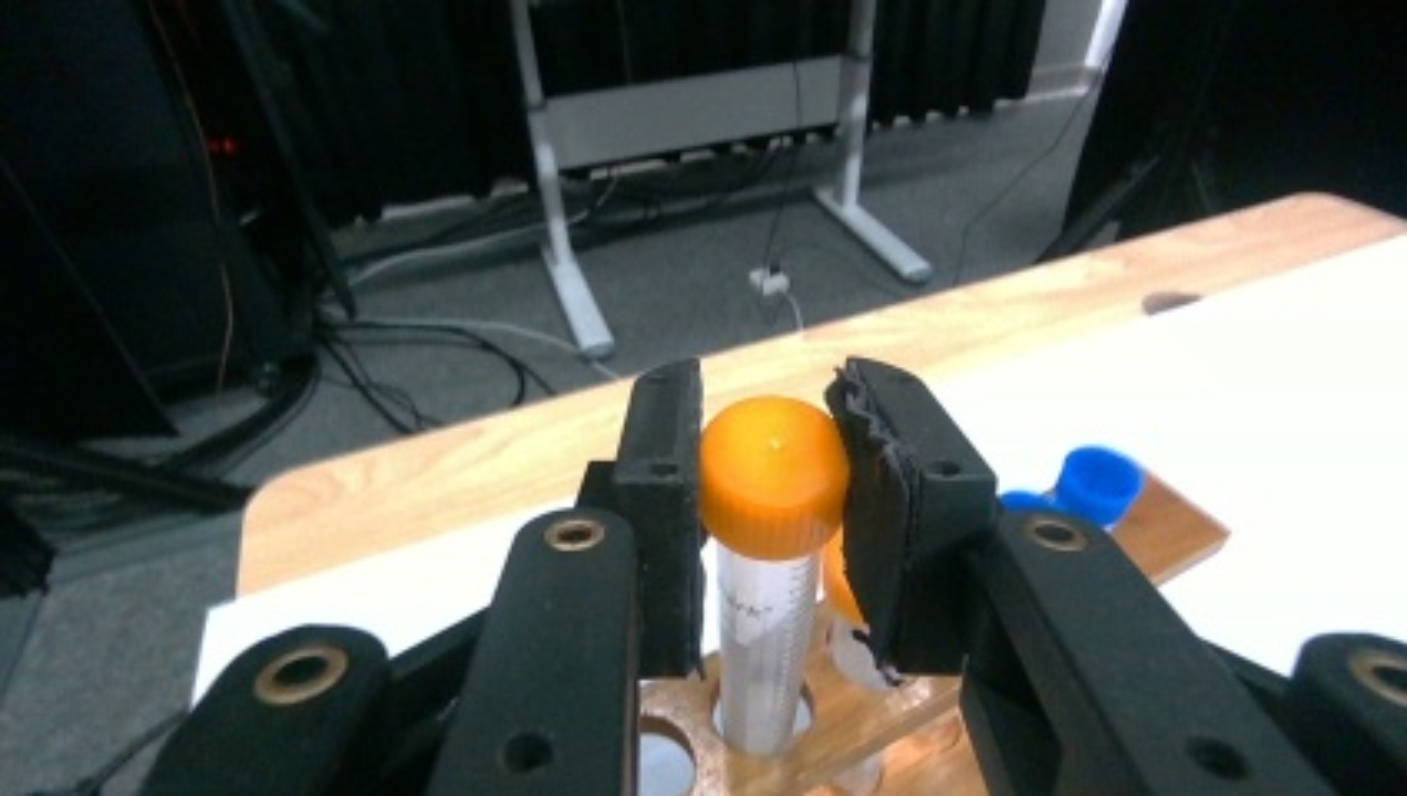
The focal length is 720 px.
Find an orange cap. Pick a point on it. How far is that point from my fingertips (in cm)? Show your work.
Where the fingertips would meet: pixel (769, 440), depth ≈ 11.2 cm
Orange cap: pixel (774, 469), depth ≈ 8.9 cm
Forward = object depth - fingertip depth = 8.9 - 11.2 = -2.3 cm
Right of the fingertips ≈ -0.2 cm
Down from the fingertips ≈ 0.2 cm
Straight-line distance = sqrt(forward^2 + right^2 + down^2) = sqrt((-2.3)^2 + (-0.2)^2 + 0.2^2) = 2.3 cm
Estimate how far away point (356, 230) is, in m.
1.889
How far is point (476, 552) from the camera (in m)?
0.305
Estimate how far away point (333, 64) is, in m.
1.665
